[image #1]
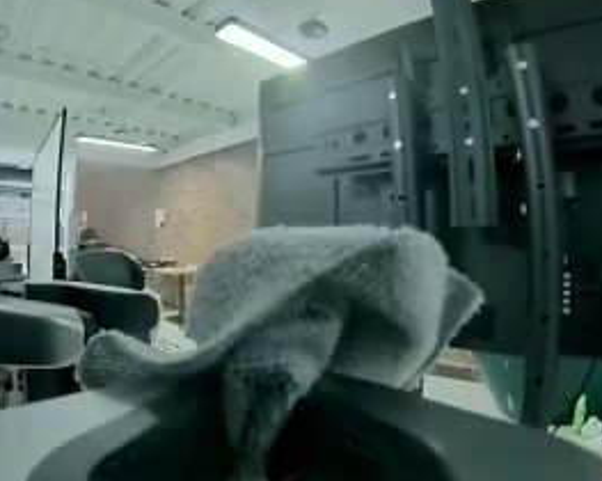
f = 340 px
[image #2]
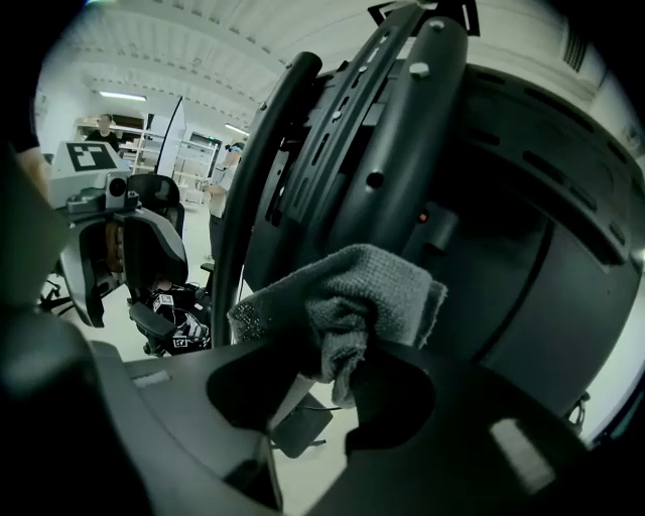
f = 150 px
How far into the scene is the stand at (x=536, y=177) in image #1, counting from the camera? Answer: 451 mm
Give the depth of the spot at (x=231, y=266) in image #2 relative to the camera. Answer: 239 mm
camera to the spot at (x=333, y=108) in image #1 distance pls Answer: 834 mm
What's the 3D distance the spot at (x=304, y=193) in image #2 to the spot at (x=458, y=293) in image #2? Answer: 210 mm
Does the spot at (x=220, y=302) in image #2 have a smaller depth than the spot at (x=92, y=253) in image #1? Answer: Yes
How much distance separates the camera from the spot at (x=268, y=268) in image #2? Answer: 314 mm
